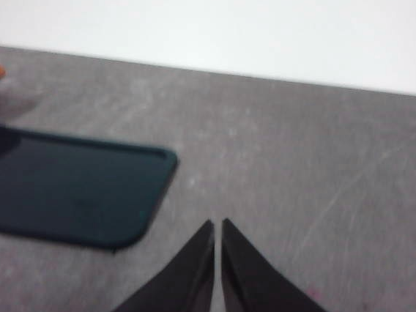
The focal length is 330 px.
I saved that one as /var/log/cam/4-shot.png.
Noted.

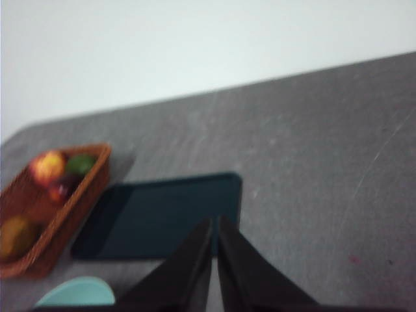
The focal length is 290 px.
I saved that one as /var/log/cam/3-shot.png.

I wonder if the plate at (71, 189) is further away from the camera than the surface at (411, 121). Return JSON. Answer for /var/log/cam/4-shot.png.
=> {"estimate": false}
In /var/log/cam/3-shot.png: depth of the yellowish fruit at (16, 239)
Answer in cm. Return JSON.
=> {"estimate_cm": 45.0}
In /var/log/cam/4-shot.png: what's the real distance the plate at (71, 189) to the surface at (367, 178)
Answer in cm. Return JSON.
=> {"estimate_cm": 32.7}
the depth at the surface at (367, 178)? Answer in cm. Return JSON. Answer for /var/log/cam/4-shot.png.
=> {"estimate_cm": 38.7}
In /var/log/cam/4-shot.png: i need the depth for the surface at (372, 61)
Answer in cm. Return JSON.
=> {"estimate_cm": 64.1}
